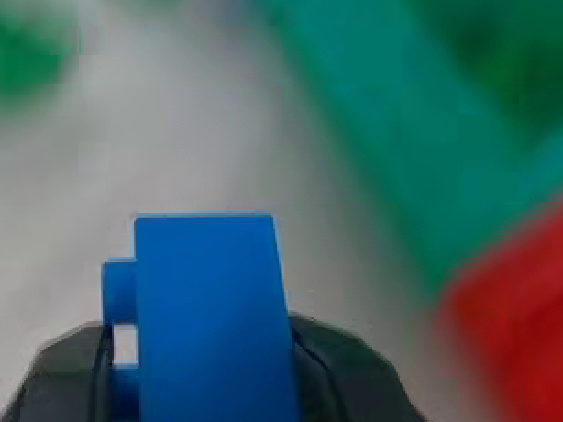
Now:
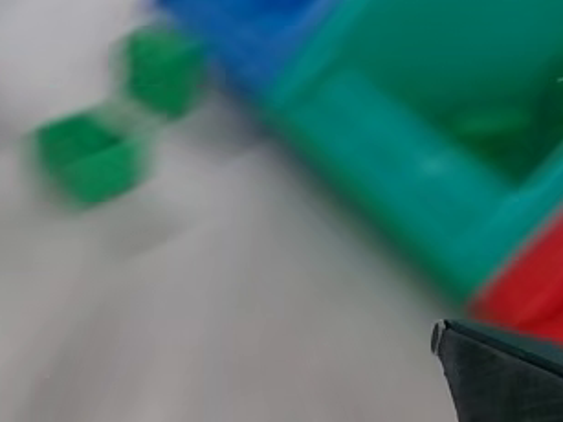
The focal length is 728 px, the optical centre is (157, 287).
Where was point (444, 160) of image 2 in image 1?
[447, 101]
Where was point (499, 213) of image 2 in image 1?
[498, 190]
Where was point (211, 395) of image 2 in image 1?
hidden
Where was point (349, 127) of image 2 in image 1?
[343, 34]
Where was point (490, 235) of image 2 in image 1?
[480, 218]
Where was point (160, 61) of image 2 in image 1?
out of view
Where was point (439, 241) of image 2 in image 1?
[419, 210]
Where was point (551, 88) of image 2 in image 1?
out of view
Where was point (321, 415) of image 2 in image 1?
out of view
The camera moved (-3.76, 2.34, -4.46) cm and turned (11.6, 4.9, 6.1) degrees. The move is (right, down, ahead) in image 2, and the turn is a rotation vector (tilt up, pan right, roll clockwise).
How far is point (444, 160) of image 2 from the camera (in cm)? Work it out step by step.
In image 1: (447, 101)
Lens distortion: small
With the camera's turn undone = (447, 101) rotated by (-11.6, -4.9, -6.1) degrees = (356, 231)
Disparity in x = 356 − 444 = -88 px
Pixels from centre = 356 − 157 = 199 px
Depth = (focal length × move right − pixels from centre × move ahead) ÷ disparity = (728 × (-3.76) − 199 × (-4.46)) ÷ (-88) = (-2737.28 − (-887.54)) ÷ (-88) = -1849.74 ÷ (-88) = 21.0 cm
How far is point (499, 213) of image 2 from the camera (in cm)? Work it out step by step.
In image 1: (498, 190)
Lens distortion: small
With the camera's turn undone = (498, 190) rotated by (-11.6, -4.9, -6.1) degrees = (418, 308)
Disparity in y = 308 − 213 = 95 px
Pixels from centre = 308 − 287 = 21 px
Depth = (focal length × move down − pixels from centre × move ahead) ÷ disparity = (728 × 2.34 − 21 × (-4.46)) ÷ 95 = (1703.52 − (-93.66)) ÷ 95 = 1797.18 ÷ 95 = 18.9 cm
